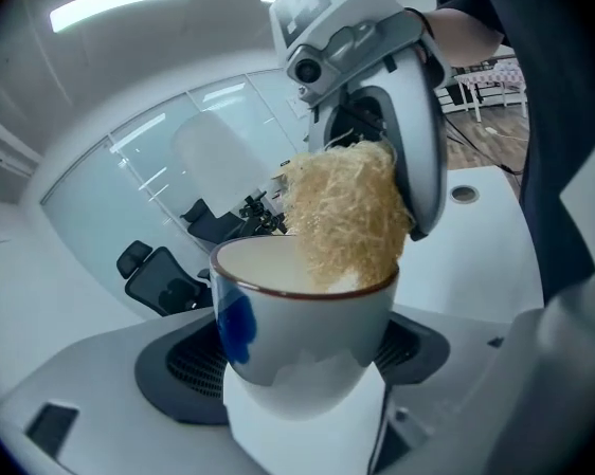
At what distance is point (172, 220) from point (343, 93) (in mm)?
2035

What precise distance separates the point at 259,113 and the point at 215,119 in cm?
262.5

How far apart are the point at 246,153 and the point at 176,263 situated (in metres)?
1.46

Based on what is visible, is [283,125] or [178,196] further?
[283,125]

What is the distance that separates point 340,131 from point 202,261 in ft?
6.85

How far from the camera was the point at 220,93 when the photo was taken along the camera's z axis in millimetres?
1655

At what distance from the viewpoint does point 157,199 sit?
138.1 cm

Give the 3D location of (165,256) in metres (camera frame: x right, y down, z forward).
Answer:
(-1.174, 0.186, 1.189)

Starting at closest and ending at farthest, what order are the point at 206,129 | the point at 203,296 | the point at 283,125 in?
the point at 206,129, the point at 203,296, the point at 283,125

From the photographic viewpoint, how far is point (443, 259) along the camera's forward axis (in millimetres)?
230

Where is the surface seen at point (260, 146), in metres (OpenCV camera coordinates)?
(-0.556, -1.379, 2.172)

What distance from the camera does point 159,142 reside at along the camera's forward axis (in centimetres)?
129.8

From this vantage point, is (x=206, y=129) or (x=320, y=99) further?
(x=206, y=129)

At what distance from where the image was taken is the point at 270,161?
2307 mm

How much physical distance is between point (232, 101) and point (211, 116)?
2.52 meters

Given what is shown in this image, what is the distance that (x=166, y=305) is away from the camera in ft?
3.57

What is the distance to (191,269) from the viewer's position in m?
1.69

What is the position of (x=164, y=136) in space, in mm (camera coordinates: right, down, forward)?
(-1549, -1147, 1325)

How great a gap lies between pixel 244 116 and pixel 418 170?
2.72m

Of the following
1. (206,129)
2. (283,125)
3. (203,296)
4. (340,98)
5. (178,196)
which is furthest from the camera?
(283,125)

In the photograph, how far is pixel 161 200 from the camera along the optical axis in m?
1.42

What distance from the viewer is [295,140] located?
2.62 m

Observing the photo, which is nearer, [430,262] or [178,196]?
[430,262]
